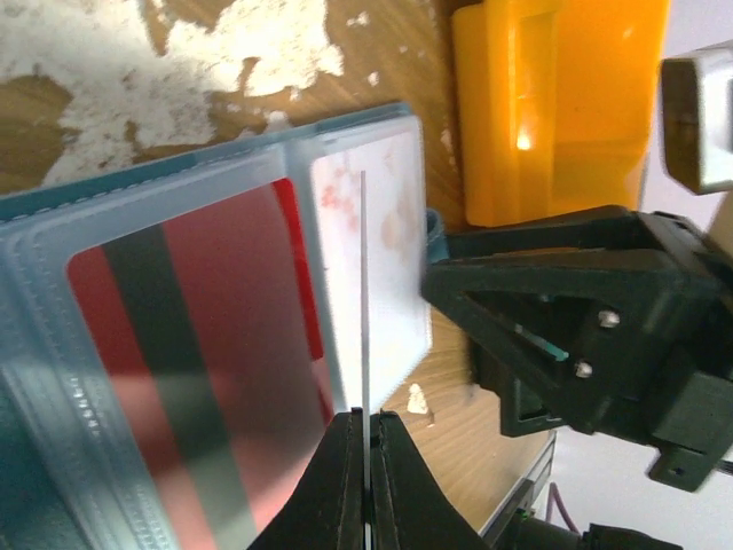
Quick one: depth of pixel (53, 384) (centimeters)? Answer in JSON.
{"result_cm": 6.9}
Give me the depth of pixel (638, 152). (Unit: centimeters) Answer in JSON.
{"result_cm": 29.2}
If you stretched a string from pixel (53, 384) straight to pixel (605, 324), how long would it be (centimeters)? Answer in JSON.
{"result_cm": 14.7}
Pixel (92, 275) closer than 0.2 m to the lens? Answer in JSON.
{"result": true}
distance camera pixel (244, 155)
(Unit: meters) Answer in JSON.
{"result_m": 0.100}
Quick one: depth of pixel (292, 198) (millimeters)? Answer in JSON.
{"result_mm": 108}
